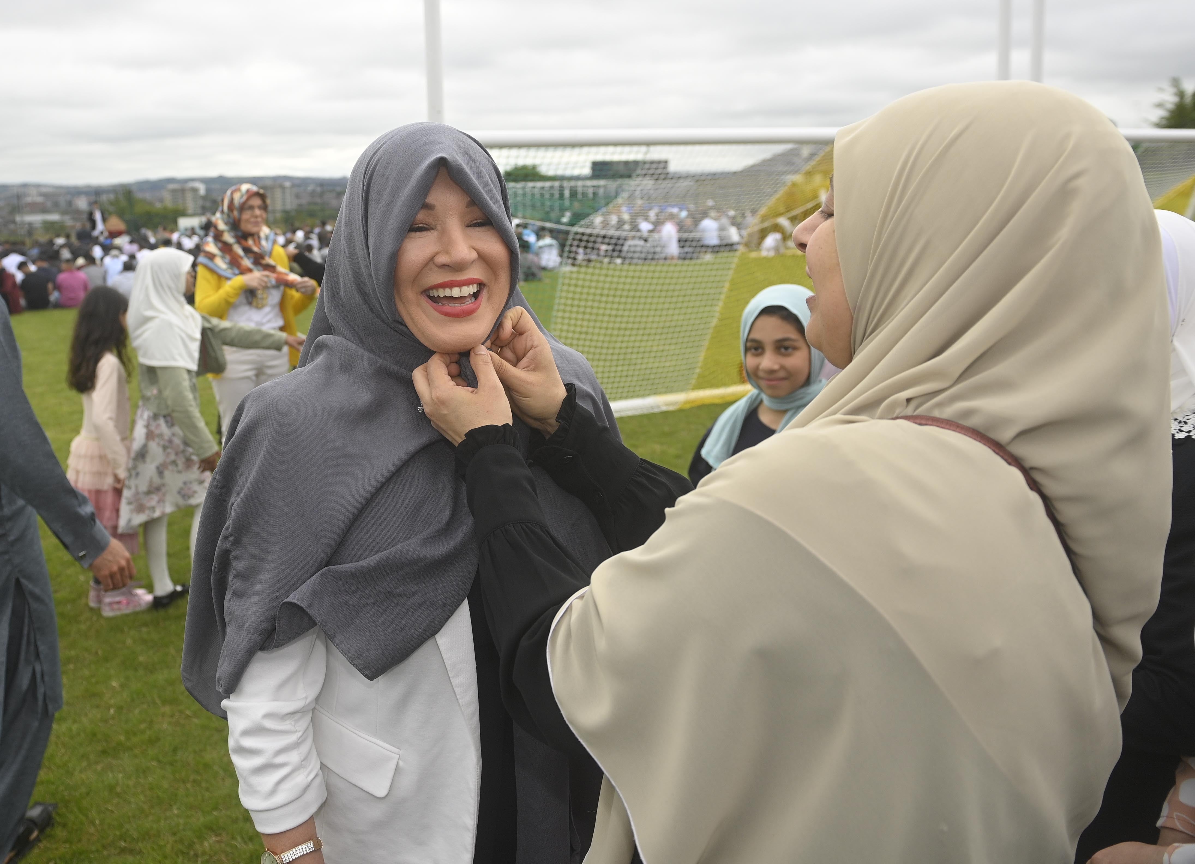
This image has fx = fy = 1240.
measured depth of the surface at (1049, 357) - 1.24 metres
viewer distance to the rolled white sleeve at pixel (279, 734) - 1.53 metres
the surface at (776, 721) depth (from camera) - 1.21 metres
viewer distance to the girl in white hijab at pixel (173, 406) - 3.92 metres
